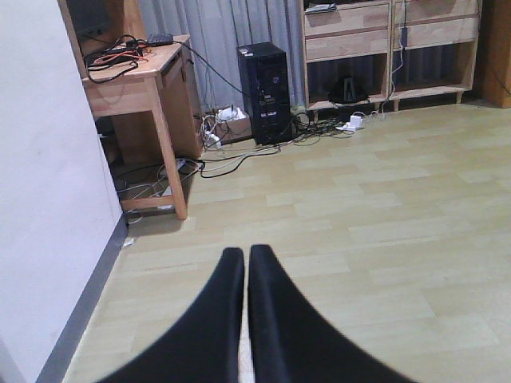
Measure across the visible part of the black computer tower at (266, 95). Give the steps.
True size: about 69.5 cm
Endpoints: (260, 43), (273, 142)
Size in the image = sqrt((273 - 260)^2 + (142 - 43)^2) = 100 px
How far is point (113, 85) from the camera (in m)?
1.653
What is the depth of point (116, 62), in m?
1.808
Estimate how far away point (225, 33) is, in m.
2.994
